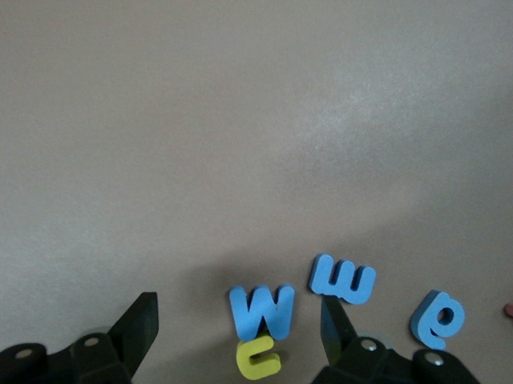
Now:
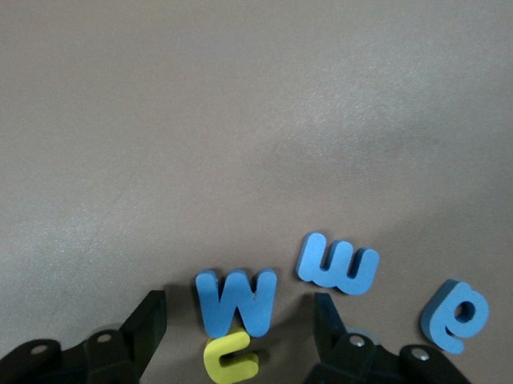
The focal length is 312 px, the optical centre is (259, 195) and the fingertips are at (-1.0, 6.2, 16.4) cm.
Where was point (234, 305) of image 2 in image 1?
[260, 314]
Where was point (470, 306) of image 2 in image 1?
[450, 311]
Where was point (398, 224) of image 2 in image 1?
[390, 246]
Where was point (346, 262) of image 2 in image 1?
[350, 278]
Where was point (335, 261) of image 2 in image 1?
[340, 277]
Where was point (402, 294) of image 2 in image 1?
[395, 302]
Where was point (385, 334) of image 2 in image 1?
[382, 335]
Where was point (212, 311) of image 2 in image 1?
[243, 319]
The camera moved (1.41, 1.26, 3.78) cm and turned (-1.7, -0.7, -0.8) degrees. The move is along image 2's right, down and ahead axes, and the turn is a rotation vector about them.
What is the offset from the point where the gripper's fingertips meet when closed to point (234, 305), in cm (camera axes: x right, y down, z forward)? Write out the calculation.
Match in image 1: (260, 314)
Lens distortion: small
Corrected for the turn = (260, 314) rotated by (1.7, 0.7, 0.8) degrees = (262, 304)
Shift in x = 262 − 234 = 28 px
Pixels from centre = 262 − 259 = 3 px
Depth = (focal length × move right − pixels from centre × move ahead) / shift = (312 × 1.41 − 3 × 3.78) / 28 = (439.92 − 11.34) / 28 = 428.58 / 28 = 15.3 cm
Right of the camera = (x − centre x) × depth / focal length = (234 − 259) × 15.3 / 312 = -1.2 cm
Down from the camera = (y − centre y) × depth / focal length = (305 − 195) × 15.3 / 312 = 5.4 cm
From the fingertips = (right, down, depth) − fingertips = (-1.2, 5.4, 15.3) − (-1.0, 6.2, 16.4) = (-0.2, -0.8, -1.1) cm
Between the fingers? yes
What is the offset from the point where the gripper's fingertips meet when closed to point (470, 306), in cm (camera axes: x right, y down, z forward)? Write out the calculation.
Match in image 1: (450, 311)
Lens distortion: small
Corrected for the turn = (450, 311) rotated by (1.7, 0.7, 0.8) degrees = (452, 304)
Shift in x = 452 − 470 = -18 px
Pixels from centre = 452 − 259 = 193 px
Depth = (focal length × move right − pixels from centre × move ahead) / shift = (312 × 1.41 − 193 × 3.78) / (-18) = (439.92 − 729.54) / (-18) = -289.62 / (-18) = 16.1 cm
Right of the camera ≈ 11.1 cm
Down from the camera ≈ 5.8 cm
From the fingertips = (right, down, depth) − fingertips = (11.1, 5.8, 16.1) − (-1.0, 6.2, 16.4) = (12.1, -0.4, -0.3) cm
Between the fingers? no
